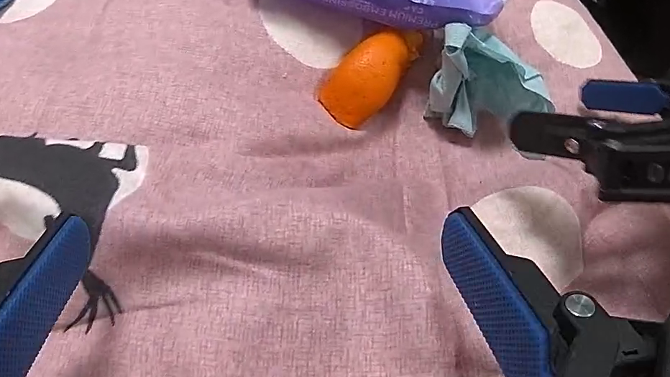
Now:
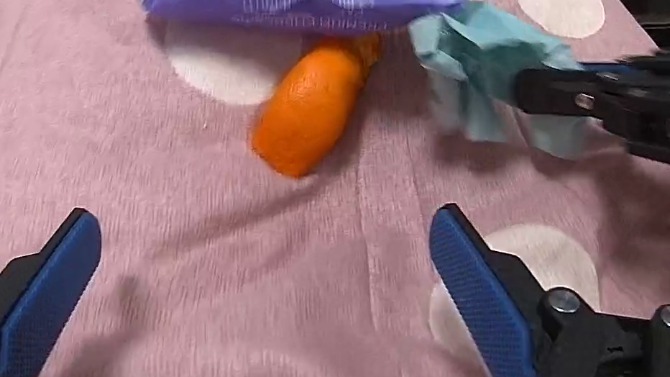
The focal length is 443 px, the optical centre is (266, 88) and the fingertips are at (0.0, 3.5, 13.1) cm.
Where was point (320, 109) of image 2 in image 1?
[377, 77]
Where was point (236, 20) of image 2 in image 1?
out of view
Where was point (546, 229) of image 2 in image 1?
[541, 190]
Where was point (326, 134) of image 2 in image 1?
[378, 97]
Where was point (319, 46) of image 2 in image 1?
[379, 32]
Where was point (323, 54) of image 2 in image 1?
[383, 37]
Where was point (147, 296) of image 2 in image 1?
[244, 174]
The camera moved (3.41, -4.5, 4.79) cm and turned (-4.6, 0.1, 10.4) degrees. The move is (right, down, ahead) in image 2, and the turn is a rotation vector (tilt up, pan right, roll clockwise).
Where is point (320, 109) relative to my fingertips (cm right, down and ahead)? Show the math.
Match in image 1: (377, 77)
Lens distortion: small
Corrected for the turn = (377, 77) rotated by (4.6, -0.1, -10.4) degrees = (370, 21)
Shift in y = 21 - 109 = -88 px
Pixels from centre = 21 - 88 = -67 px
Depth = (focal length * move down - pixels from centre * move ahead) / shift = (443 * (-4.5) - (-67) * 4.79) / (-88) = (-1993.5 - (-320.93)) / (-88) = -1672.57 / (-88) = 19.0 cm
Right of the camera = (x - centre x) * depth / focal length = (320 - 266) * 19.0 / 443 = 2.3 cm
Down from the camera = (y - centre y) * depth / focal length = (109 - 88) * 19.0 / 443 = 0.9 cm
From the fingertips = (right, down, depth) - fingertips = (2.3, 0.9, 19.0) - (0.0, 3.5, 13.1) = (2.3, -2.6, 5.9) cm
Between the fingers? no
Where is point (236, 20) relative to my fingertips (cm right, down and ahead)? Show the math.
Match in image 1: out of view, so can't triangulate
Depth ~ 20.3 cm
Right of the camera = (x - centre x) * depth / focal length = (236 - 266) * 20.3 / 443 = -1.4 cm
Down from the camera = (y - centre y) * depth / focal length = (20 - 88) * 20.3 / 443 = -3.1 cm
From the fingertips = (right, down, depth) - fingertips = (-1.4, -3.1, 20.3) - (0.0, 3.5, 13.1) = (-1.4, -6.6, 7.2) cm
Between the fingers? no
